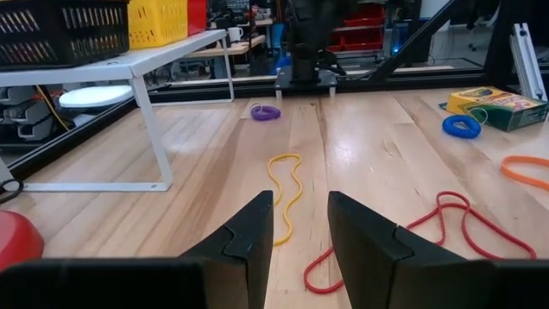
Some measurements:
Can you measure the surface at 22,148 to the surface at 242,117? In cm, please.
280.5 cm
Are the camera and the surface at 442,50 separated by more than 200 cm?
yes
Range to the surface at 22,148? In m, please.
2.366 m
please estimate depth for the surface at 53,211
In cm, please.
29.6 cm
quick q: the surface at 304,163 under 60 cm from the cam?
yes
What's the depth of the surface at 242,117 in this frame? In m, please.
0.493 m
